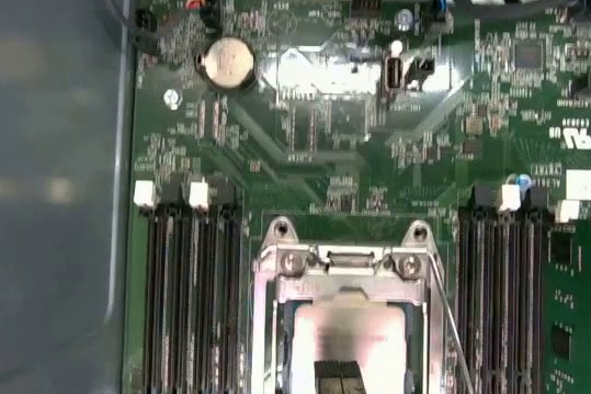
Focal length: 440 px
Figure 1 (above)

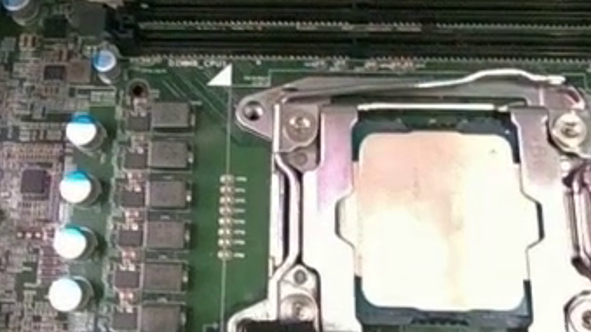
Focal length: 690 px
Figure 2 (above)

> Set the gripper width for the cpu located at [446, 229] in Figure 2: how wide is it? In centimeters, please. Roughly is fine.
5 centimetres
